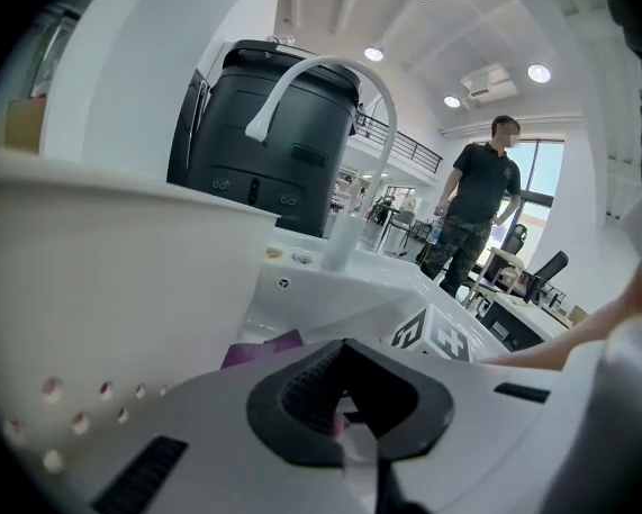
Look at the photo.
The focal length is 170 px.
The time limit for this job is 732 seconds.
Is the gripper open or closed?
Partly open
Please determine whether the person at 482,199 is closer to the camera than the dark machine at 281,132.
No.
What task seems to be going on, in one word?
Washing
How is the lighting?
Bright, with daylight and ceiling lights
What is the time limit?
The time limit is 732 seconds.
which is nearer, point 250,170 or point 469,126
Point 250,170.
